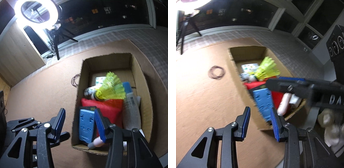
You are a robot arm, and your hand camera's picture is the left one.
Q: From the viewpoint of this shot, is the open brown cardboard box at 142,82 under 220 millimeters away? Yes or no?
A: yes
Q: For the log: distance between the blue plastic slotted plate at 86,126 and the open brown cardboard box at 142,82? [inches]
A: 6.6 inches
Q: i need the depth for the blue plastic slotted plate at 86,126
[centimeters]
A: 14.5 centimeters
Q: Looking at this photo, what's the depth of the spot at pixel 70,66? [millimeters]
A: 355 millimeters
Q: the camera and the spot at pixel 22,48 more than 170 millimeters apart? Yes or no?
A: yes
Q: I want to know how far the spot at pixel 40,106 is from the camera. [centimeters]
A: 29.9 centimeters
